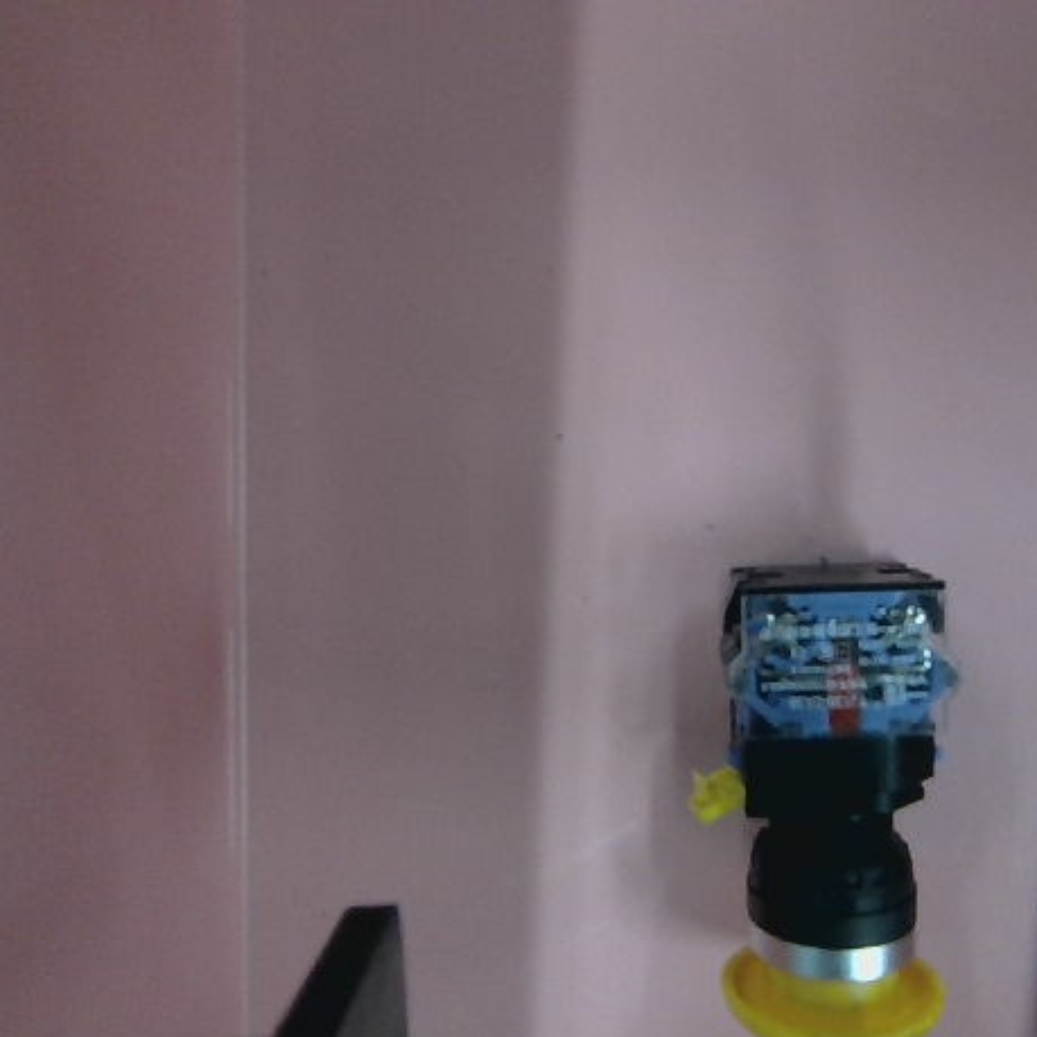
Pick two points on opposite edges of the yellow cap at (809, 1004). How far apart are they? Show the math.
True size ~ 3.6 cm
Edges: (726, 999), (940, 1013)
Apparent size = sqrt((940 - 726)**2 + (1013 - 999)**2) = 214 px
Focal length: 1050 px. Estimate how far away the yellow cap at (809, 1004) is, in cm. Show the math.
Distance = focal length * true size / apparent size = 1050 * 3.6 / 214 = 17.7 cm
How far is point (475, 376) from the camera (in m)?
0.189
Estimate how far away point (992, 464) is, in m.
0.192
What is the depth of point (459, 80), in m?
0.183
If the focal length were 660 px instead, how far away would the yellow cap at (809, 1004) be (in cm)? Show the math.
Distance = focal length * true size / apparent size = 660 * 3.6 / 214 = 11.1 cm
